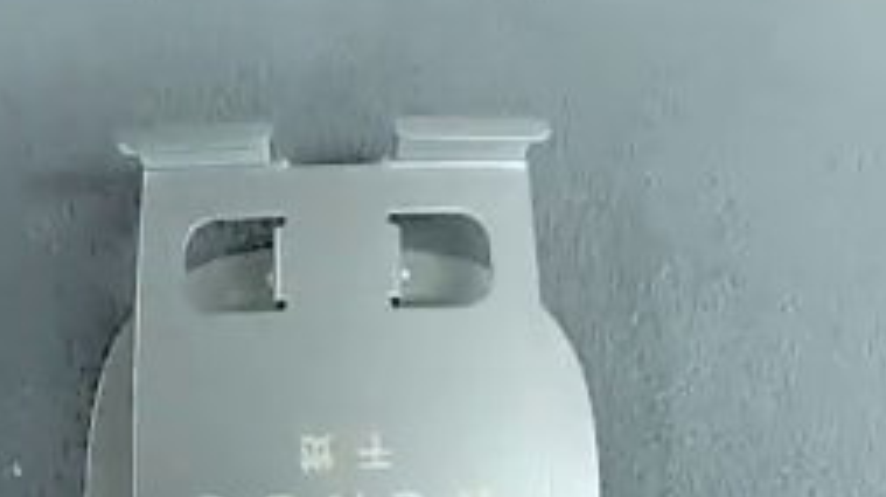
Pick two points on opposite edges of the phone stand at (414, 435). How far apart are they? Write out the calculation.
Actual size ≈ 8.3 cm
Edges: (89, 435), (593, 435)
Size in pixels = 593 − 89 = 504 px
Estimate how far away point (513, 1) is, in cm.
13.2
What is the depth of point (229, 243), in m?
0.109
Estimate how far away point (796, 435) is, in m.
0.119
